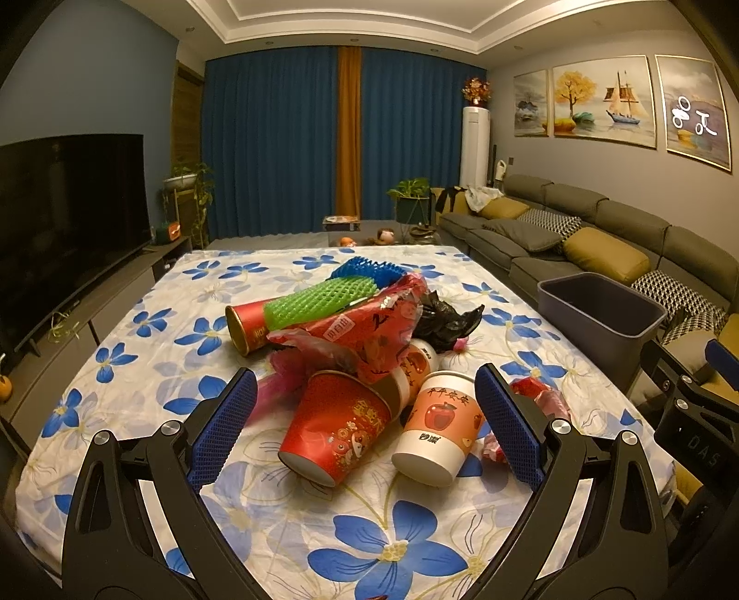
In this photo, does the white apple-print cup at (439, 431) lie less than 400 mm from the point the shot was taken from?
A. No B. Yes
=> B
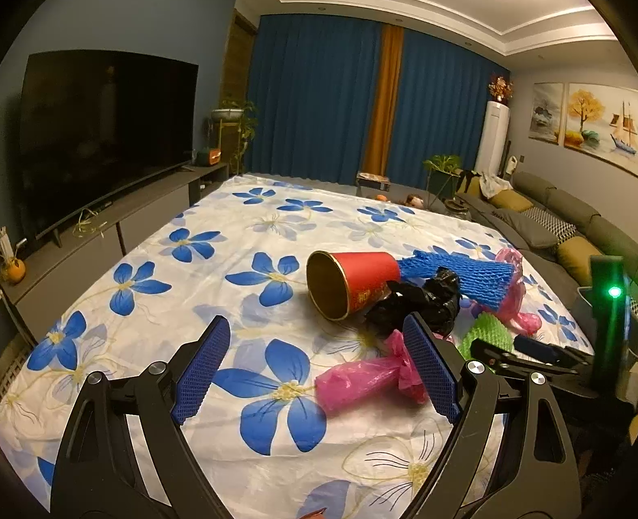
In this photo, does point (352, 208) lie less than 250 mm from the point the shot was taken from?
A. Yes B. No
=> B
